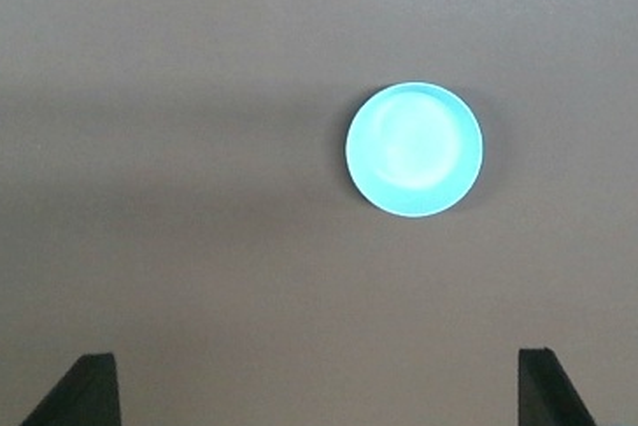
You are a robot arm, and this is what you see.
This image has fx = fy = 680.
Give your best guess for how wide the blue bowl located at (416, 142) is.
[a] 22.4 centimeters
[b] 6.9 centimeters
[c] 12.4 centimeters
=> [c]
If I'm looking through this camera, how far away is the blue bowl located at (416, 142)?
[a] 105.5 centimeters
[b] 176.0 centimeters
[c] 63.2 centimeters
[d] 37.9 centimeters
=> [c]
